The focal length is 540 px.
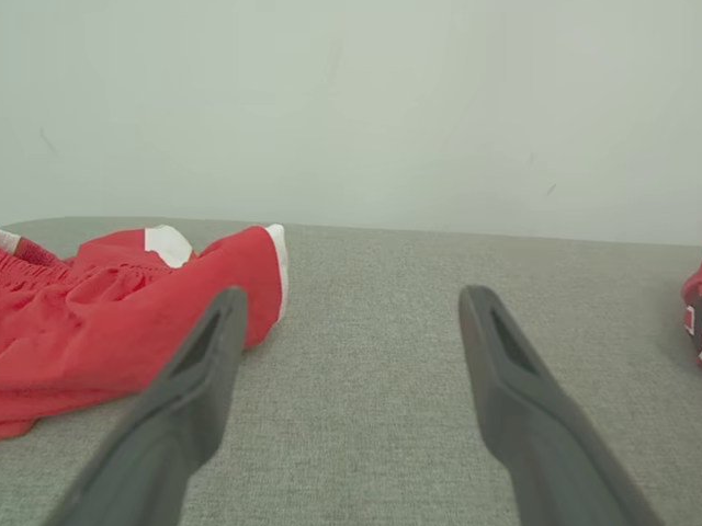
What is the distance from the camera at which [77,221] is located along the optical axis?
1.671ft

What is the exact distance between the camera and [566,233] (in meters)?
0.677

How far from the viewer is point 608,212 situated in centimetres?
66.5

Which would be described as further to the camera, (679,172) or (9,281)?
(679,172)

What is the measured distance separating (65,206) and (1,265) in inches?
13.91

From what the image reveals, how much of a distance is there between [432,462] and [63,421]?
0.588ft

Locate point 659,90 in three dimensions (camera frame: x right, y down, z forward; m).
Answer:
(0.355, -0.198, 0.607)

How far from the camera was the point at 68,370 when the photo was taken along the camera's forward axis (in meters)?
0.232

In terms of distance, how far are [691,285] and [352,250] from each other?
237 millimetres

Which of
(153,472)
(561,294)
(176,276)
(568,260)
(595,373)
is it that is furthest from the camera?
(568,260)

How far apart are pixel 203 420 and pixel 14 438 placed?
217 millimetres

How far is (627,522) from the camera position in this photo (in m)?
0.061

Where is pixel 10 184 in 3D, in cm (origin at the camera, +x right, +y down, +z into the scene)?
(-40.9, -9.5, 62.9)

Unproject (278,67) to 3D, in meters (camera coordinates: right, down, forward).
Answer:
(-0.079, -0.215, 0.587)

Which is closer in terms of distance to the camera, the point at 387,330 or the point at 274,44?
the point at 387,330

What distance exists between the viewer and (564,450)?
0.072m

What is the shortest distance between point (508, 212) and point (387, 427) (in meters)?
0.467

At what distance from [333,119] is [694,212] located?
47.1 centimetres

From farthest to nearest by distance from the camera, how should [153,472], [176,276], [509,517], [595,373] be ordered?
[595,373], [176,276], [509,517], [153,472]

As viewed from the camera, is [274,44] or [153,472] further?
[274,44]

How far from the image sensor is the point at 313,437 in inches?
9.83

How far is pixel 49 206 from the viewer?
642mm

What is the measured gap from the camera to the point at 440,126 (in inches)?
24.31
